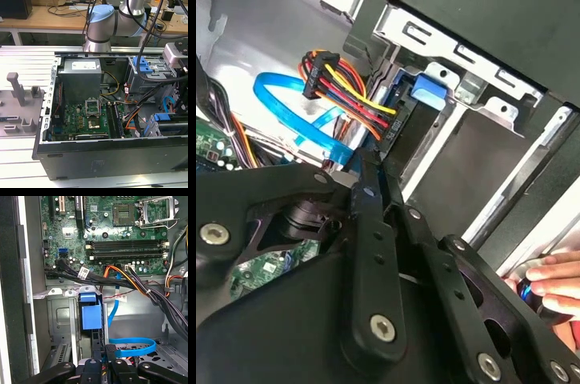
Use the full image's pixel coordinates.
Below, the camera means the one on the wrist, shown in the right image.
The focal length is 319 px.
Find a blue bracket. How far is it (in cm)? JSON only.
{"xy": [429, 89], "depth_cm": 15.5}
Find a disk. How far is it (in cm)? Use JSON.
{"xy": [421, 136], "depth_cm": 16.8}
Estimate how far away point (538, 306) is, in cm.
36.0
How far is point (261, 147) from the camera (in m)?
0.269
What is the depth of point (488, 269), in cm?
11.0
